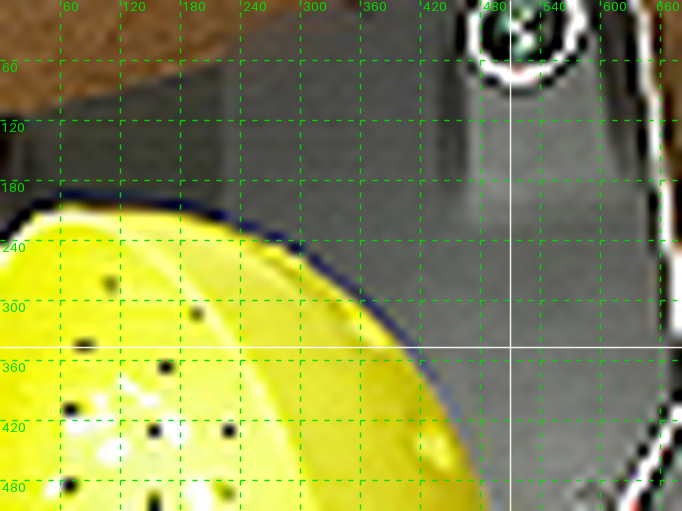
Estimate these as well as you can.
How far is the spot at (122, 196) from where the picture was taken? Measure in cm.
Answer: About 61.6 cm
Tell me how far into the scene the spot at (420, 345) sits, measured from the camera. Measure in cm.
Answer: About 46.4 cm
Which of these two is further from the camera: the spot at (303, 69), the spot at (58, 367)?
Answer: The spot at (303, 69)
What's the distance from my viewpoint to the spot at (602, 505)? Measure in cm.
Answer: About 40.6 cm
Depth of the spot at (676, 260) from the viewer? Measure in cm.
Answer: About 43.9 cm
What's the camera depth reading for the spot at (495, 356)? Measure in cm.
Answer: About 44.9 cm
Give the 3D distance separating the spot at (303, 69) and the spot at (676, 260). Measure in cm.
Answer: About 22.4 cm
